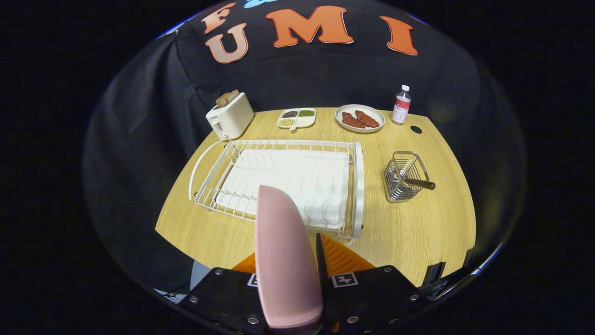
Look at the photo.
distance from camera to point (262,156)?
17.7 inches
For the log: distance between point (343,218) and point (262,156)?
12.0 inches
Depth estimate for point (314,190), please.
14.2 inches
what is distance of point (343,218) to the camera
12.2 inches
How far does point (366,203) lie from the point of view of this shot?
12.9 inches
